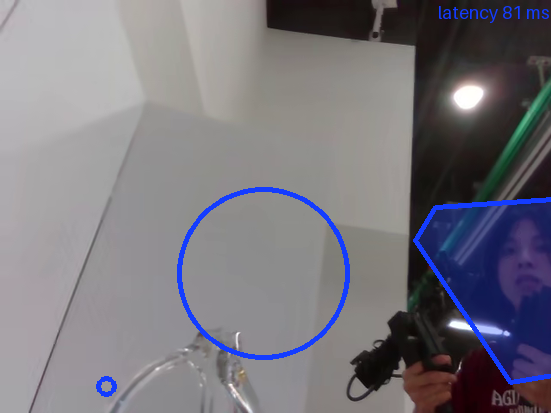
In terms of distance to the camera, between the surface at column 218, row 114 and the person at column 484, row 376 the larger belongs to the surface at column 218, row 114.
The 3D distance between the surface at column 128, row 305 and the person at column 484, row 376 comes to 0.67 metres.
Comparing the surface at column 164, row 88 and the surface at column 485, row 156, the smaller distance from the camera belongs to the surface at column 164, row 88.
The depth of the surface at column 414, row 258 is 5.81 metres.
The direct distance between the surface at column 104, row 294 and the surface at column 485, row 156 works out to 4.33 metres.
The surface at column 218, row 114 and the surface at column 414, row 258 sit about 4.53 metres from each other.
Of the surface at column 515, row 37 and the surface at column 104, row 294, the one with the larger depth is the surface at column 515, row 37.
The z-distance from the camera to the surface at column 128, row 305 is 0.82 metres.
